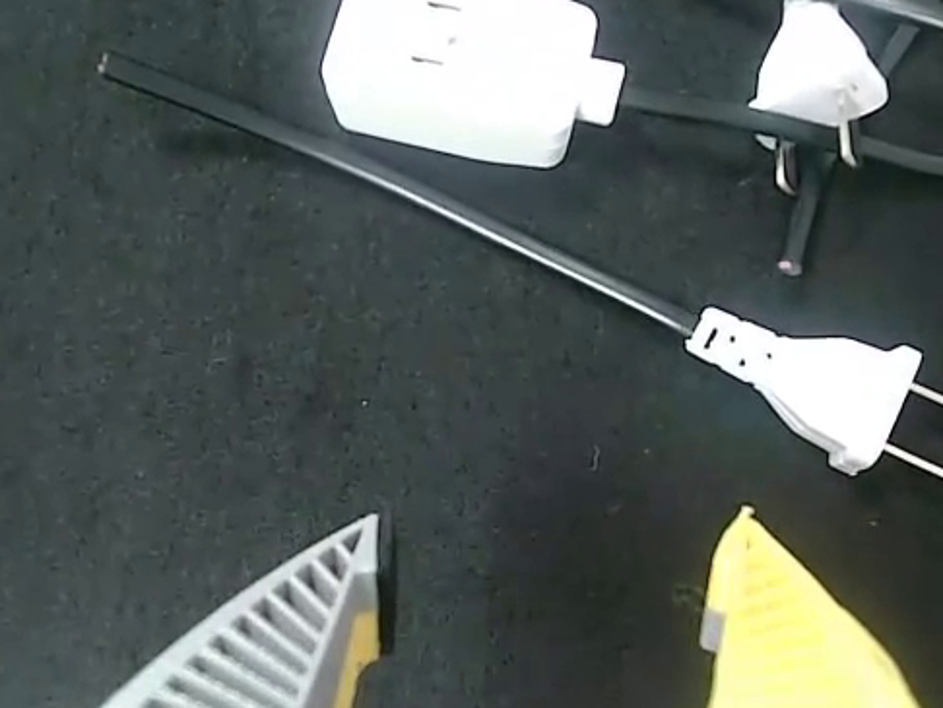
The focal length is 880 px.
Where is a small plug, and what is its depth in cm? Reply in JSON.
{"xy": [821, 78], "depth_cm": 16.7}
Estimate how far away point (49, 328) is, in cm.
18.3
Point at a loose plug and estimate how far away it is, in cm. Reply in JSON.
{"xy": [813, 373], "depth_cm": 16.1}
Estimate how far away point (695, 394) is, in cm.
17.3
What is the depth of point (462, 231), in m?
0.18
